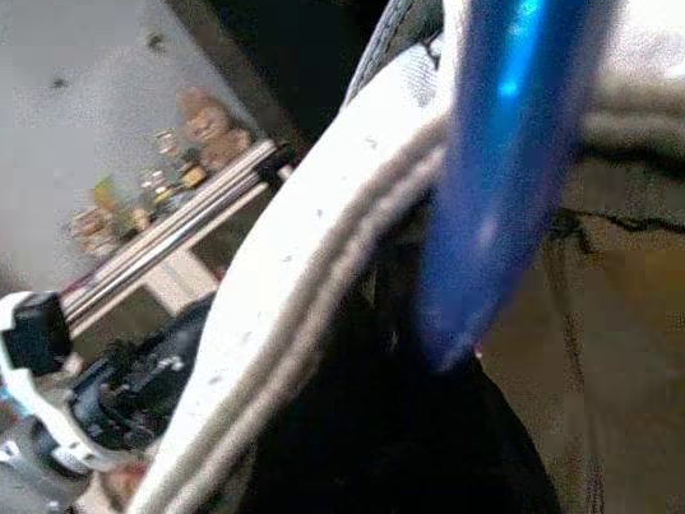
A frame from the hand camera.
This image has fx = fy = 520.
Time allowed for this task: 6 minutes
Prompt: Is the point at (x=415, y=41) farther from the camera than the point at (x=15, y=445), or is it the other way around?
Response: the point at (x=15, y=445)

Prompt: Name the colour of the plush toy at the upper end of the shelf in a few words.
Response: Light brown or tan

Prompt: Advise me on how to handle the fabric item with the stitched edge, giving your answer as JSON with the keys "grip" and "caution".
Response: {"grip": "pinch the thick edge gently", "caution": "lift slowly so it doesn't snag on nearby things"}

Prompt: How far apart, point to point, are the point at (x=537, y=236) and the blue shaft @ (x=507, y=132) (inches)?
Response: roughly 0.5 in

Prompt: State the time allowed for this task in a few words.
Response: 6 minutes

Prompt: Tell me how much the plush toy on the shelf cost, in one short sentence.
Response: I can't tell what the plush toy cost from a photo.

